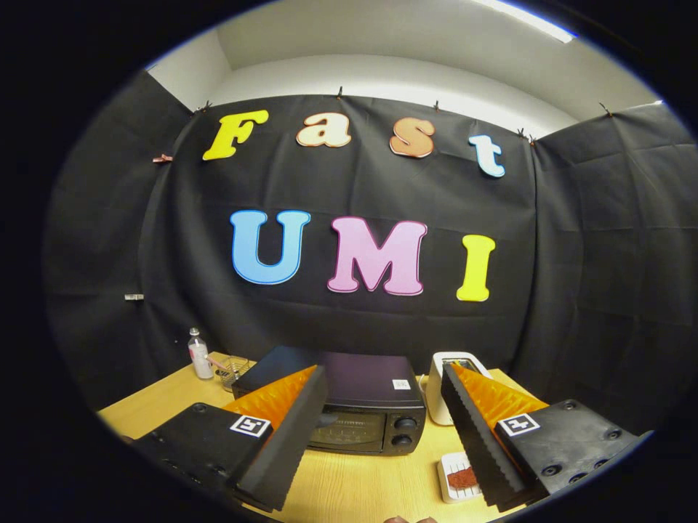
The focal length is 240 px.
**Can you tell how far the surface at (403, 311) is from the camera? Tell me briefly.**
Depth: 85.7 cm.

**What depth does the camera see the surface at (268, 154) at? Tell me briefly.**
87.1 cm from the camera.

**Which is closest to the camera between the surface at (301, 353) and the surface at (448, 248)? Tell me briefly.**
Should be the surface at (301, 353).

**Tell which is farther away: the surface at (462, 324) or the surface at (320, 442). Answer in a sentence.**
The surface at (462, 324) is the more distant one.

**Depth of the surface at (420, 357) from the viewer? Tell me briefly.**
Looks like 84.2 cm.

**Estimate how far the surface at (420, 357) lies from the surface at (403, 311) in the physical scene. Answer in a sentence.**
The distance is about 23.4 cm.

